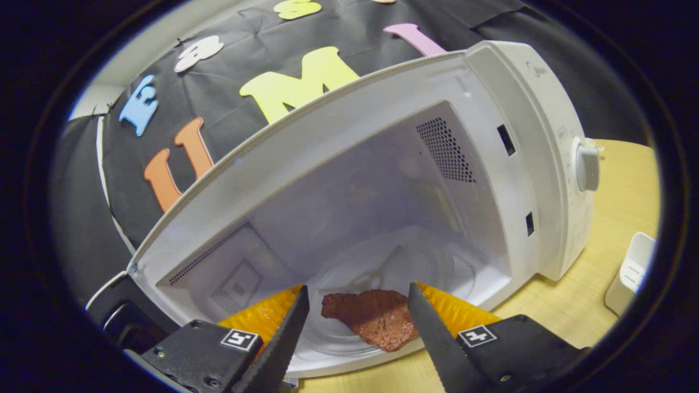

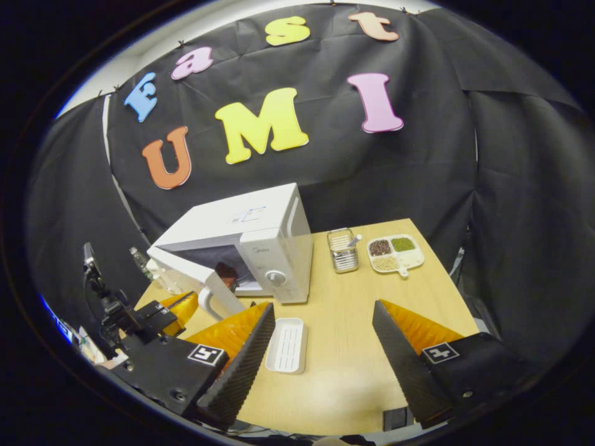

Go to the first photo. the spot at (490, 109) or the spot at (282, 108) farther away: The spot at (282, 108)
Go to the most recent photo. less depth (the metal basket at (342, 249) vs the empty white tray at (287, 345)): The empty white tray
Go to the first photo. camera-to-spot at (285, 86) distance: 0.531 m
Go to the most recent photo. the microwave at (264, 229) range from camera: 0.394 m
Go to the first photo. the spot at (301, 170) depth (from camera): 0.090 m
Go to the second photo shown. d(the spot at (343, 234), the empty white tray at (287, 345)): 0.399 m
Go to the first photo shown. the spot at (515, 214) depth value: 0.120 m
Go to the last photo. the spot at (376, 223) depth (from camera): 0.756 m
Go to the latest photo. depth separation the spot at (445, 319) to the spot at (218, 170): 0.522 m
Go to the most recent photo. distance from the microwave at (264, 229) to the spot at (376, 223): 0.528 m
